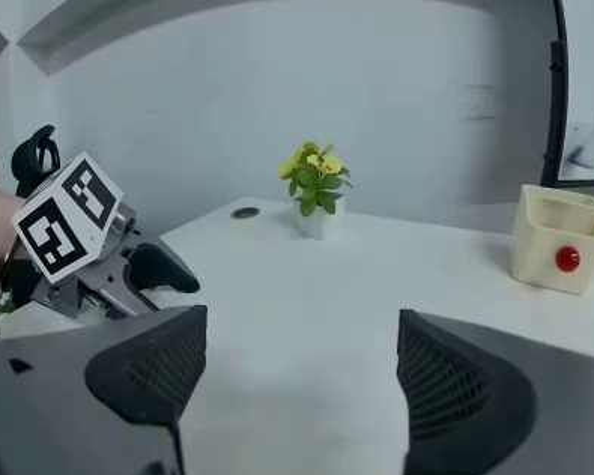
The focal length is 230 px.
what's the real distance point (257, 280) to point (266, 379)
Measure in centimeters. 14.3
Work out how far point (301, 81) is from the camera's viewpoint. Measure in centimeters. 54.8
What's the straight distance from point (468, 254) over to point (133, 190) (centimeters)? 101.3
